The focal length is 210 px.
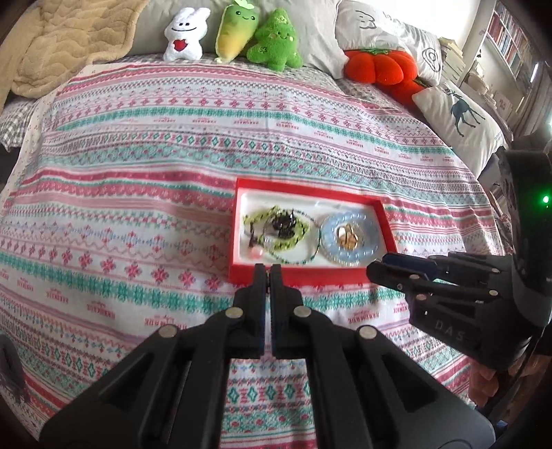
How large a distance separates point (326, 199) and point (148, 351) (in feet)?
0.725

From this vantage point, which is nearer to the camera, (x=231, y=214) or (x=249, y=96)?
(x=231, y=214)

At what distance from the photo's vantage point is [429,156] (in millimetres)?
385

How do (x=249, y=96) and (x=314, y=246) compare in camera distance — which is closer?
(x=314, y=246)

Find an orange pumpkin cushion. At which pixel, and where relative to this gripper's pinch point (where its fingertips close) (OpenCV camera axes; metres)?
(376,66), offset (0.396, -0.579, 0.415)

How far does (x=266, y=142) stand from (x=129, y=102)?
27.6 centimetres

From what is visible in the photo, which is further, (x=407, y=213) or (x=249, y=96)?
(x=249, y=96)

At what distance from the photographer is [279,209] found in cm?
21.7

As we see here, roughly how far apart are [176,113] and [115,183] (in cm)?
17.2

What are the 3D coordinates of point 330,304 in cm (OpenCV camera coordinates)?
(6.9, 9.4, 20.9)

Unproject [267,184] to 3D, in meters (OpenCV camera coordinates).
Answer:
(0.001, -0.034, 0.216)

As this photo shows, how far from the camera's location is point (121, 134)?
243 millimetres

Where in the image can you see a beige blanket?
(62, 45)

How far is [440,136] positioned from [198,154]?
32.01 inches

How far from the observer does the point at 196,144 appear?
10.69 inches

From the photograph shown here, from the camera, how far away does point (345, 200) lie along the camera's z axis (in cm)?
23.9

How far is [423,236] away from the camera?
11.54 inches

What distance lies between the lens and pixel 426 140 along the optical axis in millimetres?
386

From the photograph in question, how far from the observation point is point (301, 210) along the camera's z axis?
0.732 feet
